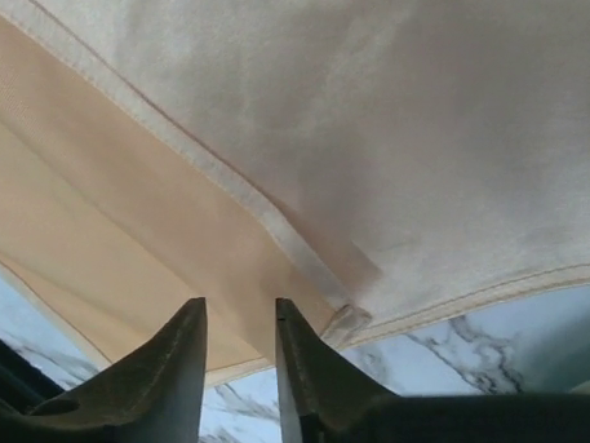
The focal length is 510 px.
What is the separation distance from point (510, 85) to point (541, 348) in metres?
0.089

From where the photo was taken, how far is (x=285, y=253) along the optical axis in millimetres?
168

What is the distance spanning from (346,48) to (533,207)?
6.5 cm

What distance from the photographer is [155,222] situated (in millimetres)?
173

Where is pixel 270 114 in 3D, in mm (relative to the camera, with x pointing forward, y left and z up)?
(140, 7, 29)

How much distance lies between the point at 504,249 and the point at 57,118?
141 millimetres

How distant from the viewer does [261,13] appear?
0.125 meters

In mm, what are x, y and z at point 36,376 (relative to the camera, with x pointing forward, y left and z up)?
(263, 141, -85)

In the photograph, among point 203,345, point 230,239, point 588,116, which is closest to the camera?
point 588,116

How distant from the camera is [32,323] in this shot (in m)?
0.230

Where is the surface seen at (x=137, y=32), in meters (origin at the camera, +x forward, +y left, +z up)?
(0.135, 0.042, 0.050)

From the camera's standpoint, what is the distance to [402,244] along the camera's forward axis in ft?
0.508

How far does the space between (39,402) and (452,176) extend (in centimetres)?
26.6

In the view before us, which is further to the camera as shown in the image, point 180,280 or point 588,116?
point 180,280

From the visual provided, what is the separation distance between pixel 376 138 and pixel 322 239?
39 mm

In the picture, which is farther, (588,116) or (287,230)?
(287,230)

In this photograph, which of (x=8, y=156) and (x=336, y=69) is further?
(x=8, y=156)

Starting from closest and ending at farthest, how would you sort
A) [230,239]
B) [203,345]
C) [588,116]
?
[588,116], [203,345], [230,239]

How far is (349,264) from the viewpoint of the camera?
0.539ft

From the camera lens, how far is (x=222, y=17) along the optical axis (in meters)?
0.127

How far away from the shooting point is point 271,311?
185mm

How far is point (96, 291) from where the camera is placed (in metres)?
0.204

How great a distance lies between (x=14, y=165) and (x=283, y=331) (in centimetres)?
12.2
